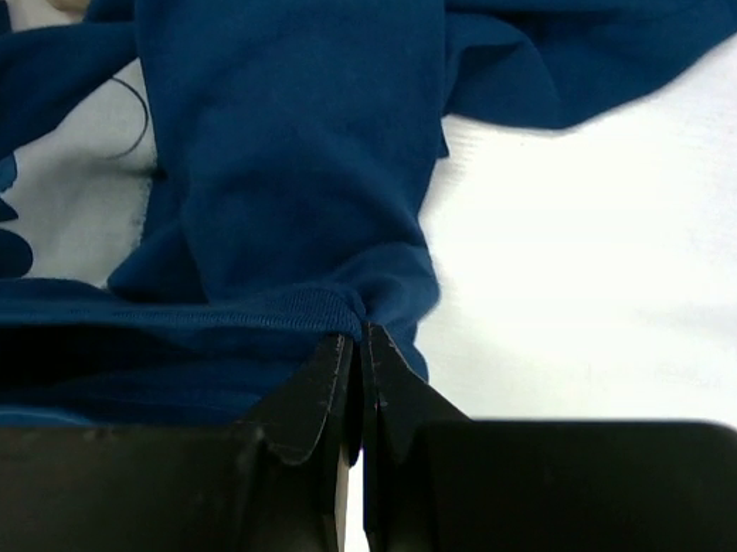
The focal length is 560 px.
What's farther from the viewpoint: point (67, 305) or point (442, 282)? -> Point (442, 282), by depth.
What's farther from the viewpoint: point (394, 254) or point (321, 20)? -> Point (394, 254), by depth.
What's farther from the viewpoint: point (656, 344) or point (347, 225)? -> Point (656, 344), by depth.
Estimate the distance between the camera and point (610, 60). [millimetres] Roughly is fine. -> The camera is 230mm from point (610, 60).
